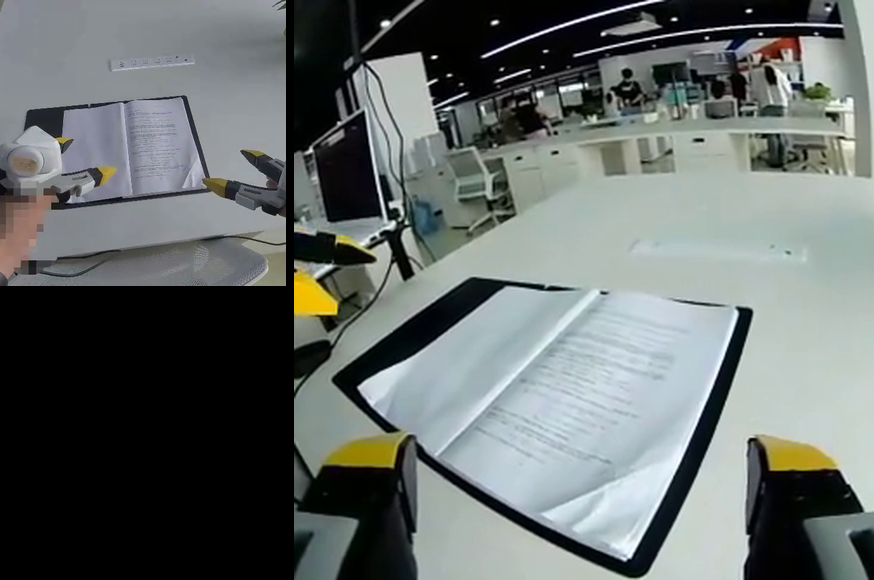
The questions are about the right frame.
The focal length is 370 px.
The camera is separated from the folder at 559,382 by 13.4 inches.
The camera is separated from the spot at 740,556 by 6.6 inches.
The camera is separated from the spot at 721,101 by 140.3 inches.
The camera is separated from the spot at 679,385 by 12.4 inches.
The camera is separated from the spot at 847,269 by 16.7 inches.
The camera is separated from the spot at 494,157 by 127.9 inches.
